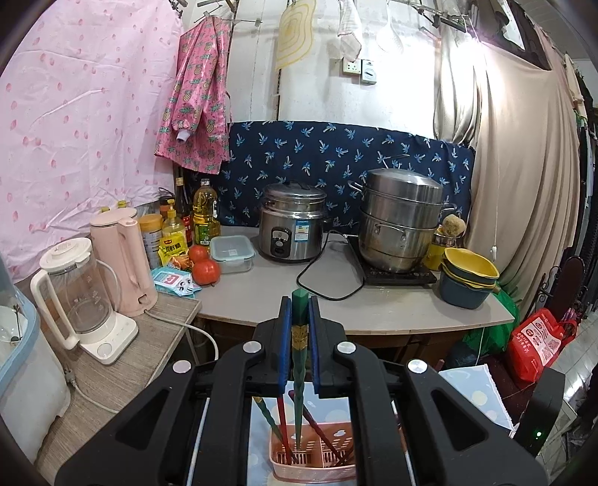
Prompt: What is the distance between the camera and the spot at pixel [117, 170]? In centimeters, please.
Response: Roughly 59 cm

Prompt: From where this photo was taken, how far away is the spot at pixel [284, 172]? In centimeters, please.
Response: Roughly 99 cm

Prompt: please estimate depth for the spot at pixel [473, 105]
In centimeters, please.
Response: Roughly 73 cm

Prompt: The spot at pixel [207, 182] — depth? In centimeters, please.
Response: Roughly 80 cm

Prompt: Quick one: the spot at pixel [405, 324] or the spot at pixel [129, 262], which is farther out from the camera?
Response: The spot at pixel [405, 324]

Prompt: What distance is there between the spot at pixel [207, 182] and the spot at pixel [284, 172]? In centimeters, please.
Response: Roughly 35 cm

Prompt: How far from the spot at pixel [330, 169] is the spot at pixel [405, 324]? In centimeters, please.
Response: Roughly 70 cm

Prompt: Compute the depth of the spot at pixel [330, 169] in camera coordinates. In centimeters, please.
Response: Roughly 97 cm

